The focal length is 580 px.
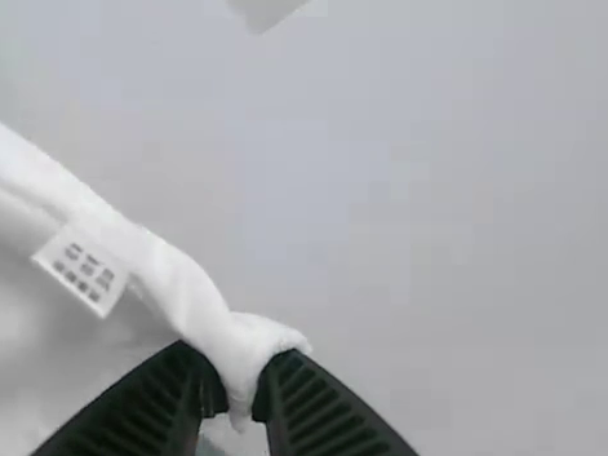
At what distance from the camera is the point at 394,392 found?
55.2 centimetres

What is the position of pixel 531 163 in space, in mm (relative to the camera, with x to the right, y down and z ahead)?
(179, -51, 471)

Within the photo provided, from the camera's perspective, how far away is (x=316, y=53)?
18.85 inches

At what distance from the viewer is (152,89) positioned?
500 millimetres

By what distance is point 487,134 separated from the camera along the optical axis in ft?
1.55

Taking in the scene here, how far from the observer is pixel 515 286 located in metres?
0.50

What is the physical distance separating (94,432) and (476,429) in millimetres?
512

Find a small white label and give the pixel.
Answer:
[81,273]

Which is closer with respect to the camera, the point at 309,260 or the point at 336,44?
the point at 336,44

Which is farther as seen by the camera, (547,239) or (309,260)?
(309,260)

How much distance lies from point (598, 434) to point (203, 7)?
1.626 ft

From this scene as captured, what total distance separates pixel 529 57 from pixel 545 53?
11 mm

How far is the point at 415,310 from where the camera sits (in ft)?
1.73

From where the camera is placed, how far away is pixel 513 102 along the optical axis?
46.3cm

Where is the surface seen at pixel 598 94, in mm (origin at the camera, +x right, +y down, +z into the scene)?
(219, -99, 448)

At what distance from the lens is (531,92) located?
1.502ft

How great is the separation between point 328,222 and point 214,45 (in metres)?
0.18

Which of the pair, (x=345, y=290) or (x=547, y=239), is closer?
(x=547, y=239)
